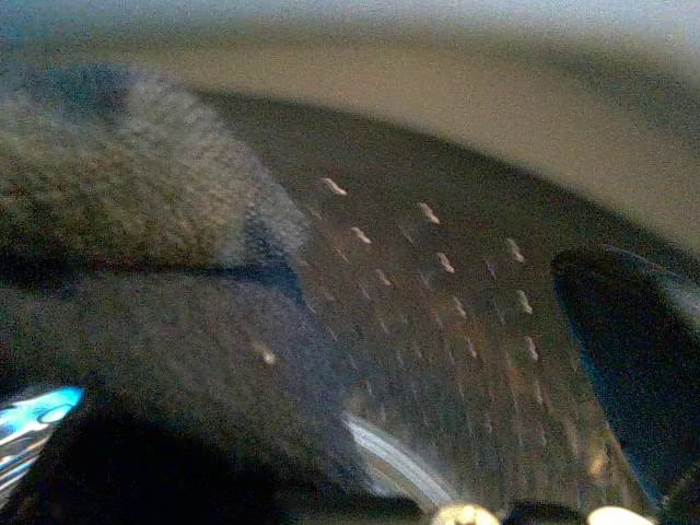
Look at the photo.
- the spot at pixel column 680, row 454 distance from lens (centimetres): 6.6
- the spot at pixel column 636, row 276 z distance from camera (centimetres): 7.7
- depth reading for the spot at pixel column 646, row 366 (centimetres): 7.3
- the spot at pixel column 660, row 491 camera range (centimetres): 6.7
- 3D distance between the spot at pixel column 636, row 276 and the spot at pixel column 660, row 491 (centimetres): 3.4
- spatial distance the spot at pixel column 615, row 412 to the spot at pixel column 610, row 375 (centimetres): 0.6
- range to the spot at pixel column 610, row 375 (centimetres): 8.0
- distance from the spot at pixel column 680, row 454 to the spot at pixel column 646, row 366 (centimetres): 1.3
